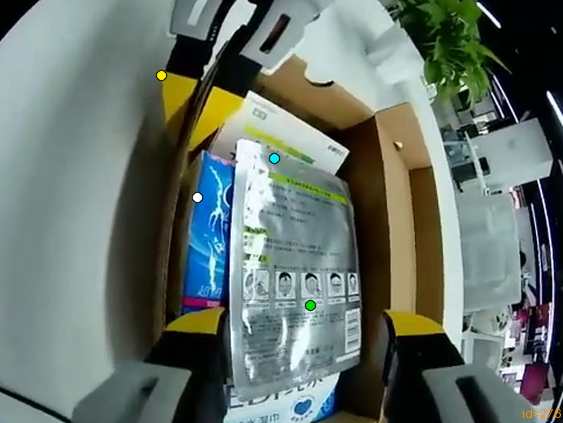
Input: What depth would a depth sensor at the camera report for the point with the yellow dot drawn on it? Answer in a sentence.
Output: As far as I can tell, the point with the yellow dot drawn on it is 18.9 cm from the camera.
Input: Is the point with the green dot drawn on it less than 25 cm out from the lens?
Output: Yes
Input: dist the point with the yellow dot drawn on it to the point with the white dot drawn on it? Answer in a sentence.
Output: Measured in 3D, the distance from the point with the yellow dot drawn on it to the point with the white dot drawn on it is 15.0 cm.
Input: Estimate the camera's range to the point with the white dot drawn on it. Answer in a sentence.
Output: From the viewpoint of this photo, the point with the white dot drawn on it is 13.3 cm away.
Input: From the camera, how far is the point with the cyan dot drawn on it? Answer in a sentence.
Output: In this image, the depth of the point with the cyan dot drawn on it is roughly 17.5 cm.
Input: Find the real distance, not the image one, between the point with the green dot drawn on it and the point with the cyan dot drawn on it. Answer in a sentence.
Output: The real-world distance between the point with the green dot drawn on it and the point with the cyan dot drawn on it is approximately 10.6 cm.
